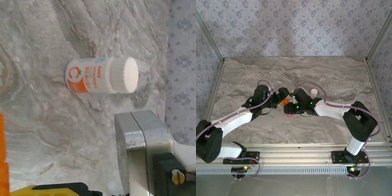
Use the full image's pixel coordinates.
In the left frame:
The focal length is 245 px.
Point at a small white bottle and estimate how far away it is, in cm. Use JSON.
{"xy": [101, 76], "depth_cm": 27.7}
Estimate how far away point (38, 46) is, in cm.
26.9
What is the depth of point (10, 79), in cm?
23.7
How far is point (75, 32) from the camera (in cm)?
32.7
